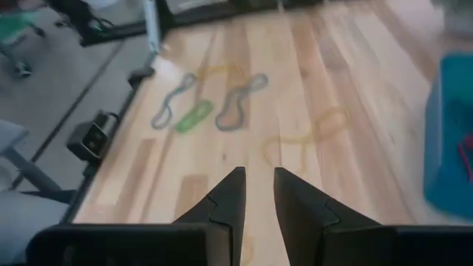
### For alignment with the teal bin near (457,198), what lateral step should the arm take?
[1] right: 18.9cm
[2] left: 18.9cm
1

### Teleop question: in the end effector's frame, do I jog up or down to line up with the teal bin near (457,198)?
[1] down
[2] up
1

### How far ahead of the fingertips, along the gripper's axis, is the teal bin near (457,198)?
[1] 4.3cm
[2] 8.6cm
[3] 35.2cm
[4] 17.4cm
2

